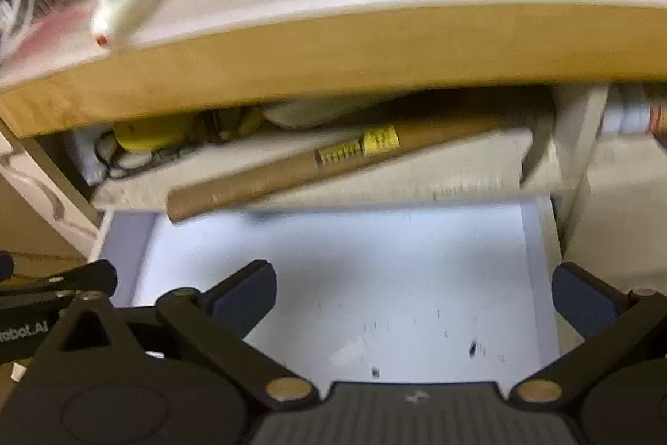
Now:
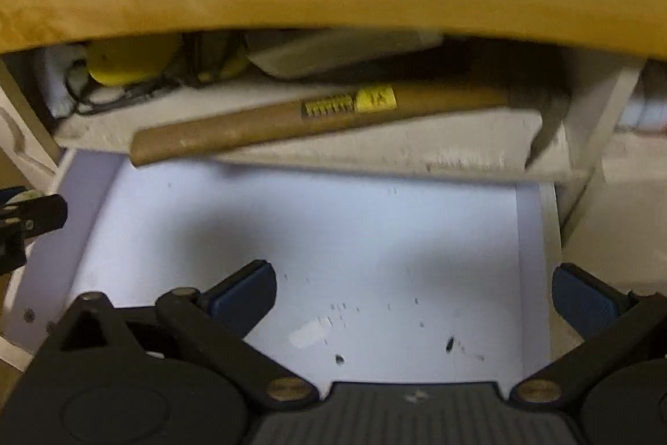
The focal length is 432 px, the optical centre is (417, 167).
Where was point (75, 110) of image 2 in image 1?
[107, 175]
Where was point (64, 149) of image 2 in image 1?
[102, 213]
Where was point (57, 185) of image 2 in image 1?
[100, 247]
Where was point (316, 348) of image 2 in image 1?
[353, 365]
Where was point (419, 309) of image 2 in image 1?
[442, 320]
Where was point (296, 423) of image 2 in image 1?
on the gripper
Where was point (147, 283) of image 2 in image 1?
hidden
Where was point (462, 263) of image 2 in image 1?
[478, 275]
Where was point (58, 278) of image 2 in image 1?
hidden
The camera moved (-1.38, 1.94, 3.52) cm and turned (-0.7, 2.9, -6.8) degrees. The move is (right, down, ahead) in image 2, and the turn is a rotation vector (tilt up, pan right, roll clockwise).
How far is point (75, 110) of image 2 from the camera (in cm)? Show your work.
Match in image 1: (107, 175)
Lens distortion: too large to triangulate
Estimated depth ≈ 29.5 cm
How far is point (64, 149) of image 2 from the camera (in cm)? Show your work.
Match in image 1: (102, 213)
Lens distortion: too large to triangulate
Estimated depth ≈ 29.6 cm
